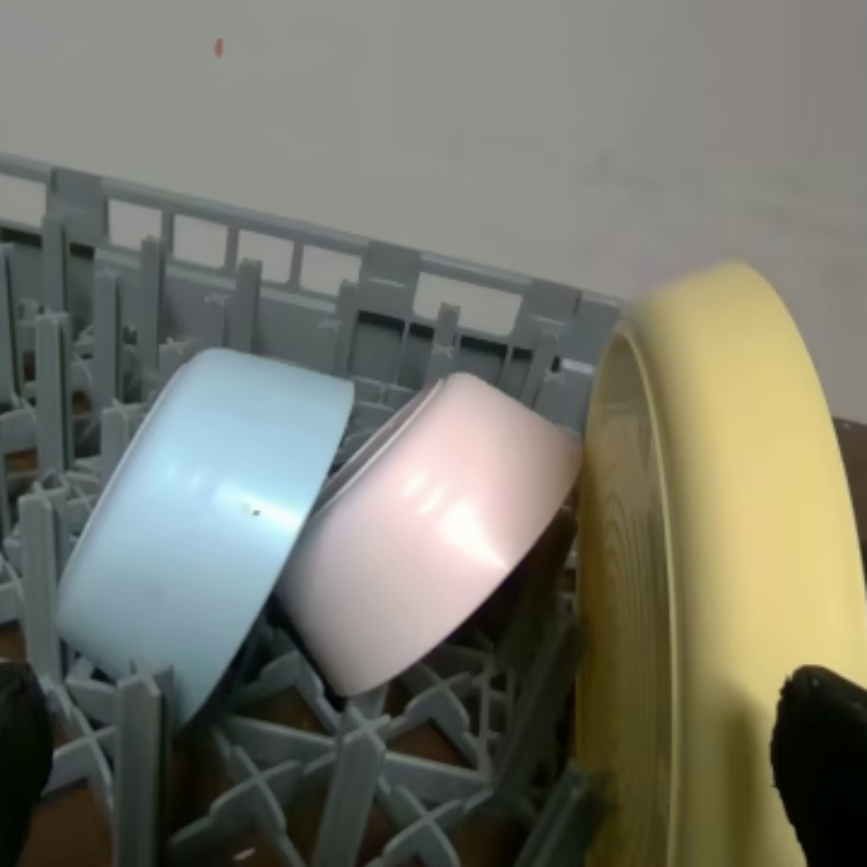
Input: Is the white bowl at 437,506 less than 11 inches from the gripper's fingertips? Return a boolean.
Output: true
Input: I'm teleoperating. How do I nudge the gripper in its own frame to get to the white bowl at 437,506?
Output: right by 0.4 inches; down by 1.9 inches; forward by 4.9 inches
